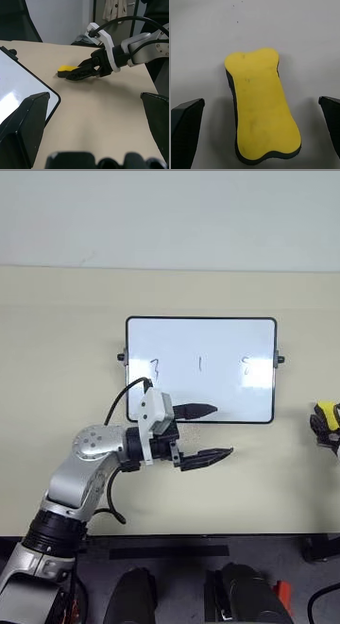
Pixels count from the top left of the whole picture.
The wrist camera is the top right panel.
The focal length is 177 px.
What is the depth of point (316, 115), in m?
0.11
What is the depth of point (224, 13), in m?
0.17
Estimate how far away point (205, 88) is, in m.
0.12
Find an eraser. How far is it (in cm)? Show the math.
Pixel: (261, 105)
Endpoints: (234, 110), (287, 101)
Apparent size = sqrt((287 - 234)**2 + (110 - 101)**2) = 54 px
Real size ~ 2.9 cm
Distance = focal length * real size / apparent size = 177 * 2.9 / 54 = 9.5 cm
